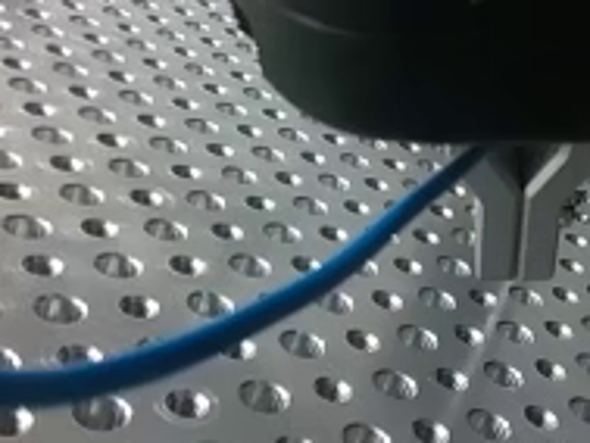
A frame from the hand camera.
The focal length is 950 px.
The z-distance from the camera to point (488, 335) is 8 inches.
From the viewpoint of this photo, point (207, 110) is 11 inches away.
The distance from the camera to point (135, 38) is 13 inches.
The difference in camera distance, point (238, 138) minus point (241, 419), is 4 inches.
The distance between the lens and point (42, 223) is 8 inches.
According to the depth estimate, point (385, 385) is 7 inches from the camera.
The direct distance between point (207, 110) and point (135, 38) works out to 2 inches.
